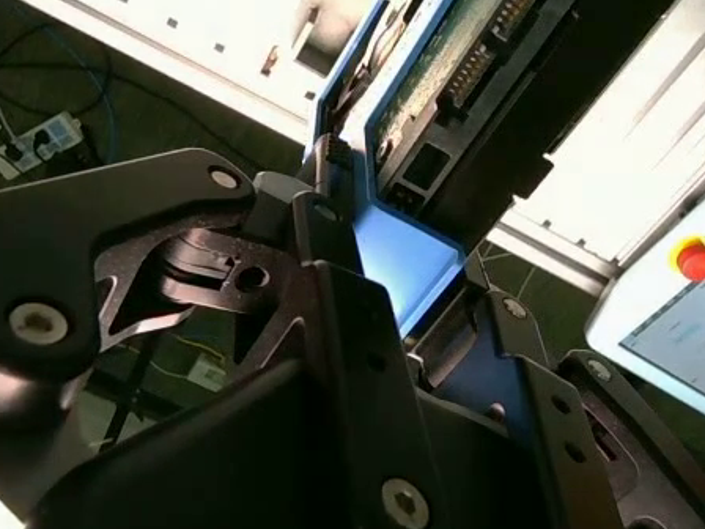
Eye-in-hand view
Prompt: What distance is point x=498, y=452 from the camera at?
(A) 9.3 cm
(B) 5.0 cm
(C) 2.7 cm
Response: A

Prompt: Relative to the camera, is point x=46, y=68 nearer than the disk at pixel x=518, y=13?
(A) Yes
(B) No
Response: B

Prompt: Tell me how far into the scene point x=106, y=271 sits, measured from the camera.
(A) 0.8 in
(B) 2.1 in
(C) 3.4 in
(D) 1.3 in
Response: C

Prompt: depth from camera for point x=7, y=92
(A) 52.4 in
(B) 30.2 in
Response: A

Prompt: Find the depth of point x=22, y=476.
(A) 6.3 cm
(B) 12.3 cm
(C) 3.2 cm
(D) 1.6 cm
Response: A

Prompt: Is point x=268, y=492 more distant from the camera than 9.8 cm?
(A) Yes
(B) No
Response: B

